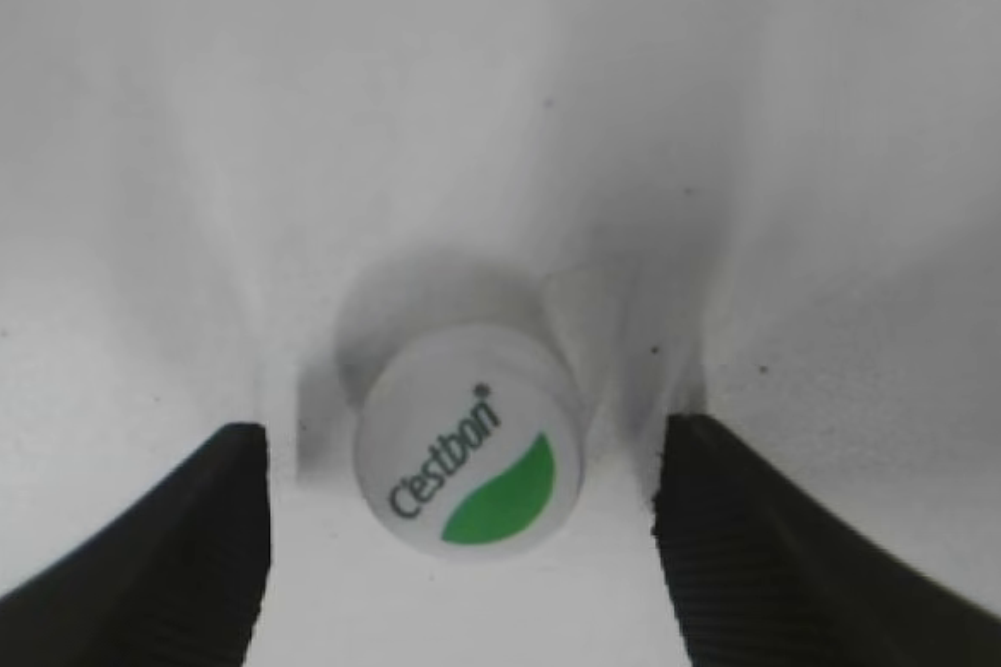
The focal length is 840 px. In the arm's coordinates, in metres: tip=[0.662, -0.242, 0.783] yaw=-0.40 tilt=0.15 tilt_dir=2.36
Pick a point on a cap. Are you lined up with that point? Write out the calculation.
Cap: pixel (466, 457)
Where the gripper would land: (467, 483)
Error right in the picture ≈ 0.001 m
Error up in the picture ≈ 0.010 m
Picture right, in the arm's axes = (cos(yaw), sin(yaw)) = (cos(-0.40), sin(-0.40)) = (0.921, -0.389)
Picture up, in the arm's axes = (-sin(yaw), cos(yaw)) = (0.389, 0.921)
Move = error right × picture right + error up × picture up = 0.001 × (0.921, -0.389) + 0.010 × (0.389, 0.921) = (0.005, 0.009) m
New position = tip + move = (0.662, -0.242) + (0.005, 0.009) = (0.667, -0.233) m
Length of the move = √(0.005² + 0.009²) = 0.010 m
Lined up (within 0.02 m)? 0.010 < 0.02, so yes
